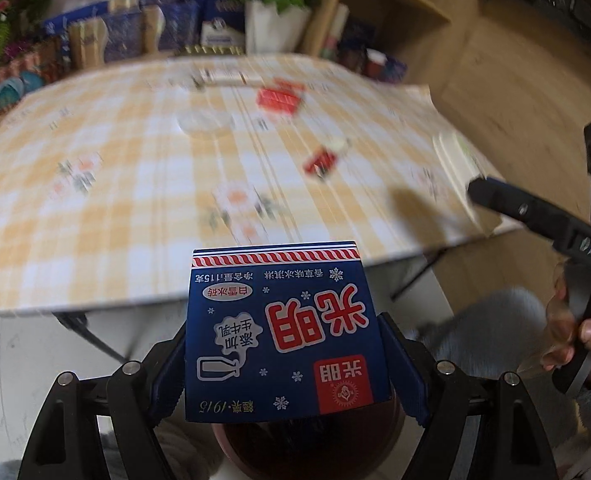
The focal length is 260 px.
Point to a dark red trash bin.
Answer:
[309,454]

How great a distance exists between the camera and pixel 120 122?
9.59 inches

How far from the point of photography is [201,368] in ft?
0.261

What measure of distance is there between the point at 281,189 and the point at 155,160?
0.129m

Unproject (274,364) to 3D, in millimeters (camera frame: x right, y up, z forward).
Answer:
(-7, -45, 85)

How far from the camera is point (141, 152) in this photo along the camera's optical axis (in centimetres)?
21.9

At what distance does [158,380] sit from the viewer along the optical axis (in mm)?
63

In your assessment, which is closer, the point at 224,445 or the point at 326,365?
the point at 326,365

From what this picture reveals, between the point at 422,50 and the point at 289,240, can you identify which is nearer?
the point at 289,240

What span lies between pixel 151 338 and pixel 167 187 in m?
0.508

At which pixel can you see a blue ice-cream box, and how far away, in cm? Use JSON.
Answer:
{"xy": [284, 332], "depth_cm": 9.3}

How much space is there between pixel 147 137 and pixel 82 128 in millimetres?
115

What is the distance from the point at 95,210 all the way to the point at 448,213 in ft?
1.287

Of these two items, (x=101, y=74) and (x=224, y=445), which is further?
(x=101, y=74)

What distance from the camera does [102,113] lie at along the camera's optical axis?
250mm

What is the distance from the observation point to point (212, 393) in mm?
75

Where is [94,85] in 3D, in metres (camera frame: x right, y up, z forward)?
(-0.372, 0.296, 0.303)

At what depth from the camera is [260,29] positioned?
47.6 cm

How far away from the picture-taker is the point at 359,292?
0.363 ft
